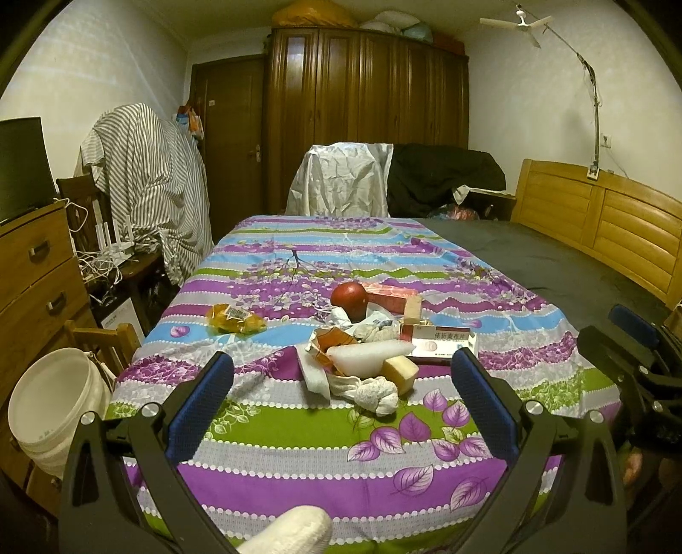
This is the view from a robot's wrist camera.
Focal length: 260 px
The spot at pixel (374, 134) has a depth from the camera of 201.3 cm.
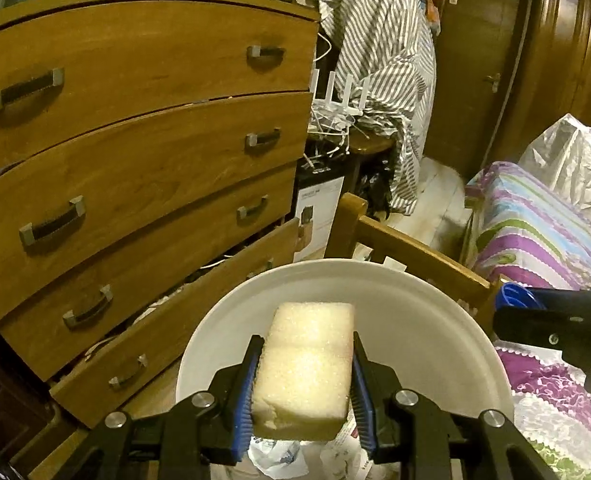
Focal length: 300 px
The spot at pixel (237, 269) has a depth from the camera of 73.6 cm.
